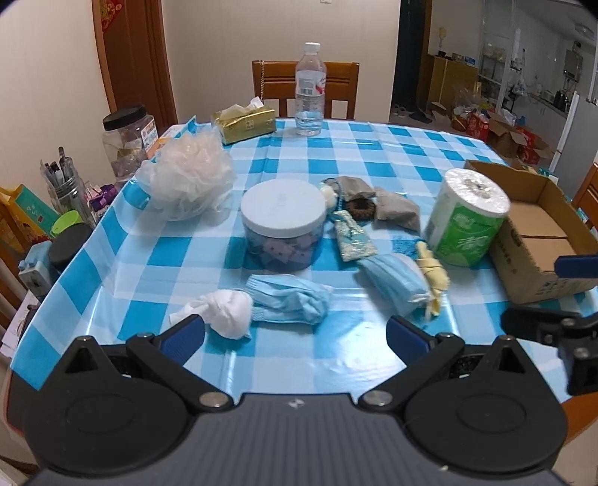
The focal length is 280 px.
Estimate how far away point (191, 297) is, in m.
0.300
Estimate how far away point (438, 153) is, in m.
0.575
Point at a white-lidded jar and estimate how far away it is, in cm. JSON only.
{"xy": [283, 213], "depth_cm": 29.4}
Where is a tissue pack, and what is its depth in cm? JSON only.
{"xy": [258, 122], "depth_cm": 57.7}
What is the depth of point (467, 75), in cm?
264.4
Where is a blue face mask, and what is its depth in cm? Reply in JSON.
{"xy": [283, 299], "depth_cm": 27.0}
